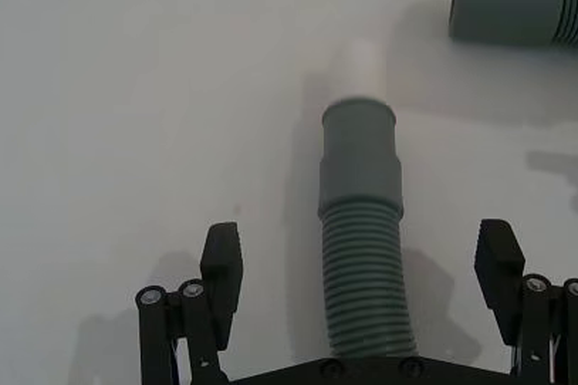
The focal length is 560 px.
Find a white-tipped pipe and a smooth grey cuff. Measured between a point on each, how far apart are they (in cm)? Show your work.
White-tipped pipe: at (367, 294), depth ≈ 15.9 cm
Smooth grey cuff: at (358, 152), depth ≈ 17.6 cm
Difference in the image plane ≈ 4.1 cm
Depth difference = 17.6 − 15.9 = 1.7 cm
Total distance = √(difference in the image plane² + depth difference²) = √(4.1² + 1.7²) = 4.4 cm
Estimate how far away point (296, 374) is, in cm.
9.8
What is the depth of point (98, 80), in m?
0.220
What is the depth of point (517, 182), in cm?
20.3
